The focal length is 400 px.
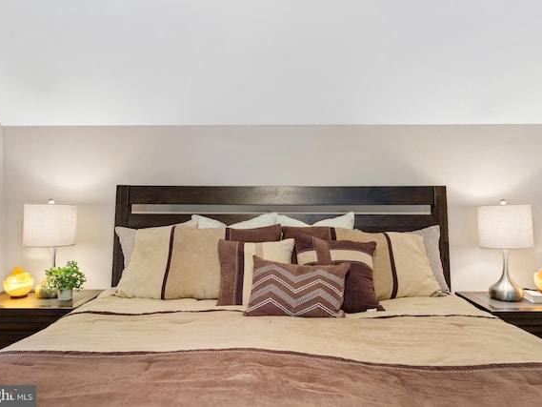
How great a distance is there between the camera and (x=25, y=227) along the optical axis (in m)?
2.50

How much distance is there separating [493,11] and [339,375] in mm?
2131

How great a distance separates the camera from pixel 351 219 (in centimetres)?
256

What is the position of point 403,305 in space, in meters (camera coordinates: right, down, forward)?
(0.67, 0.52, 2.00)

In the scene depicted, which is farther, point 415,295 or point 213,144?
point 213,144

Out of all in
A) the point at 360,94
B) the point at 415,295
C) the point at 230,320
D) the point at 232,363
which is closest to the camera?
the point at 232,363

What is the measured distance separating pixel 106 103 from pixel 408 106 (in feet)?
6.82

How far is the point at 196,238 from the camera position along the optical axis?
7.47ft

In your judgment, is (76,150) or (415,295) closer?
(415,295)

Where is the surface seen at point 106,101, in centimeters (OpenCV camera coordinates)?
(-113, -70, 272)

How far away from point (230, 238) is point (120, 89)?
1292 mm

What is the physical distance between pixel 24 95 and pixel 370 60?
229 centimetres

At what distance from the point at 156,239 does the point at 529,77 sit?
253cm

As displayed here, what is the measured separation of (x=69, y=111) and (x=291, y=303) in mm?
2104

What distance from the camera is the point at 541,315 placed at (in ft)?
7.27

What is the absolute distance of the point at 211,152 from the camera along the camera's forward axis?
9.42 ft

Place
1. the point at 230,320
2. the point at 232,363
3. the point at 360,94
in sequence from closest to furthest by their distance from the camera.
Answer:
1. the point at 232,363
2. the point at 230,320
3. the point at 360,94

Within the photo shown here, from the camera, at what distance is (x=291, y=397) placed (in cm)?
98

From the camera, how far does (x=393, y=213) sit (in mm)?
2836

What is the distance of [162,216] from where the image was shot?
2741mm

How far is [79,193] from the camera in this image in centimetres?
289

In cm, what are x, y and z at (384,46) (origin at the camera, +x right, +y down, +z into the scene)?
(68, -94, 237)

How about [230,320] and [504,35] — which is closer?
[230,320]
